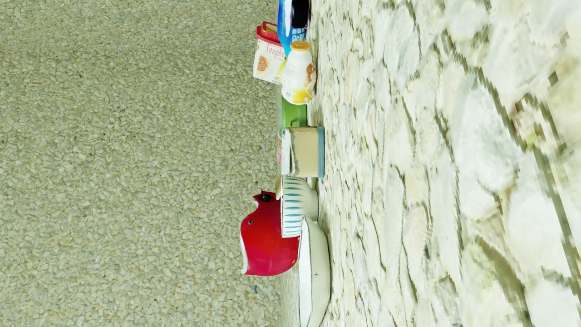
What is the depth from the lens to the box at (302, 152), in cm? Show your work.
Edges: (302, 127), (302, 177)
Physical span across the view ~ 9.0 cm
Span in the image = 177 - 127 = 50 px
Focal length ~ 420 px
Distance = focal length * physical span / span in the image = 420 * 9.0 / 50 = 75.6 cm
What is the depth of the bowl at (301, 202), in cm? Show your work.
Edges: (296, 177), (296, 236)
Physical span across the view ~ 10.9 cm
Span in the image = 236 - 177 = 59 px
Distance = focal length * physical span / span in the image = 420 * 10.9 / 59 = 77.6 cm
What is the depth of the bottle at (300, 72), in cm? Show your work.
Edges: (303, 41), (294, 104)
Physical span across the view ~ 11.4 cm
Span in the image = sqrt((303 - 294)**2 + (104 - 41)**2) = 64 px
Distance = focal length * physical span / span in the image = 420 * 11.4 / 64 = 74.8 cm
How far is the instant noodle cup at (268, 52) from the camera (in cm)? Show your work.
Edges: (272, 23), (267, 81)
Physical span across the view ~ 14.9 cm
Span in the image = sqrt((272 - 267)**2 + (81 - 23)**2) = 58 px
Distance = focal length * physical span / span in the image = 420 * 14.9 / 58 = 107.9 cm
